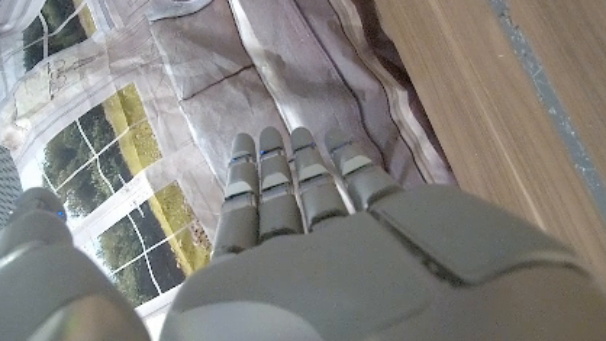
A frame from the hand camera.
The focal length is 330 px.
Distance of the printed curtain at x=155, y=81 from the lens? Report lengths in cm. Roughly is fine. Answer in JSON.
Answer:
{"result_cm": 55}
How far does the spot at x=39, y=135 lie from the point of view of this shot? Report lengths in cm. Roughly is fine. Answer in JSON.
Answer:
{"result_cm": 56}
Could you estimate how far the spot at x=173, y=141 is from the camera? Report lengths in cm. Roughly is fine. Answer in JSON.
Answer:
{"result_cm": 54}
Determine whether the spot at x=293, y=6 is positioned at a distance of less than 78 cm from the camera. Answer in JSON.
Answer:
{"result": true}
Compute the depth of the spot at x=73, y=171 in camera coordinates. Report lengths in cm. Roughly is fine. Answer in JSON.
Answer:
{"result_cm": 56}
What's the depth to the spot at x=94, y=89? Report lengths in cm. Roughly is fine. Answer in JSON.
Answer:
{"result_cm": 55}
Report the depth value at the spot at x=405, y=48. Report lengths in cm. Roughly is fine. Answer in JSON.
Answer:
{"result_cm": 51}
